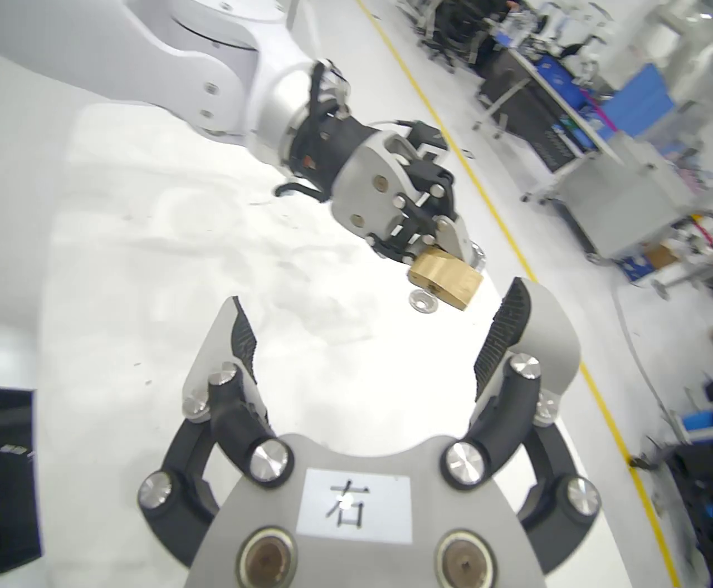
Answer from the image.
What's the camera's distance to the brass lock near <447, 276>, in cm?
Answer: 18.0
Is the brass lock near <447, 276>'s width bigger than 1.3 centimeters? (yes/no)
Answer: yes
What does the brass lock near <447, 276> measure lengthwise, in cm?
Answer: 4.6
